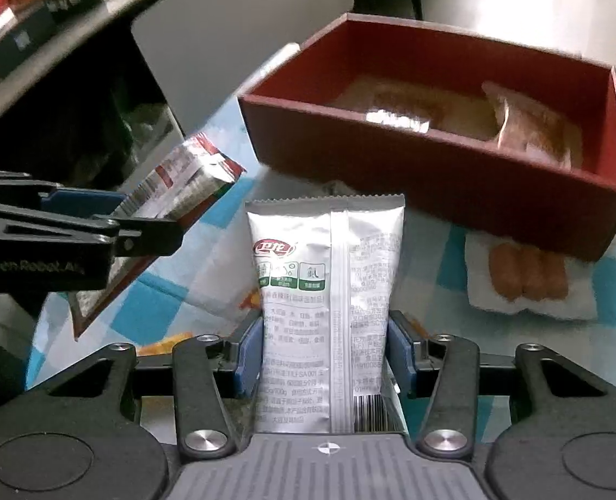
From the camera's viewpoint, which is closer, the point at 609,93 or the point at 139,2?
the point at 609,93

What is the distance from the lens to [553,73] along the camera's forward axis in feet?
0.971

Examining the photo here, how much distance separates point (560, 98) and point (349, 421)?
0.349m

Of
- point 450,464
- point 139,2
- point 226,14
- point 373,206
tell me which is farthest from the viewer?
point 226,14

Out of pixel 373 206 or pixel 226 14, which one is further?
pixel 226 14

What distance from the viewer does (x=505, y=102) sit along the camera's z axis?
305mm

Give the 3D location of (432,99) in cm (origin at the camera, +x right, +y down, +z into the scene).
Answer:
(12.1, -14.6, 36.3)

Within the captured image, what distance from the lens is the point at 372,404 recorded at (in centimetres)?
12.0

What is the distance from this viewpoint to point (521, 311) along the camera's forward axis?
231mm

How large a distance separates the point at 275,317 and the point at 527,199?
17.6cm

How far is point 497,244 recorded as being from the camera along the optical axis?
25.4 cm

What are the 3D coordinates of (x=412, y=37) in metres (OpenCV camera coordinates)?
(0.102, -0.209, 0.350)

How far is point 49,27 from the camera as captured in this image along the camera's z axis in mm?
403

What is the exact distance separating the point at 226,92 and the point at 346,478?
63.4 cm

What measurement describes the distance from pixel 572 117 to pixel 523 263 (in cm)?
18.9

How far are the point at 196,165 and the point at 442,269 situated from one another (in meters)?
0.169

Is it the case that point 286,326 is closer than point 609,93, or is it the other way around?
point 286,326

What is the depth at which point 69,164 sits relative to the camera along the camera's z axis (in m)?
0.490

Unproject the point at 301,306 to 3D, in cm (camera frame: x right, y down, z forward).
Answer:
(-0.2, 1.9, 13.5)

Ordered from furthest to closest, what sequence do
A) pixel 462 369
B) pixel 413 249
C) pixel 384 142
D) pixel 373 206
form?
1. pixel 413 249
2. pixel 384 142
3. pixel 373 206
4. pixel 462 369

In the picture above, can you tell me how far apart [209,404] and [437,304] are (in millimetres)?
205

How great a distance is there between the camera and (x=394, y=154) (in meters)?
0.253

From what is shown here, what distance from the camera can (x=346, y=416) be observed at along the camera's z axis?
11.9 cm
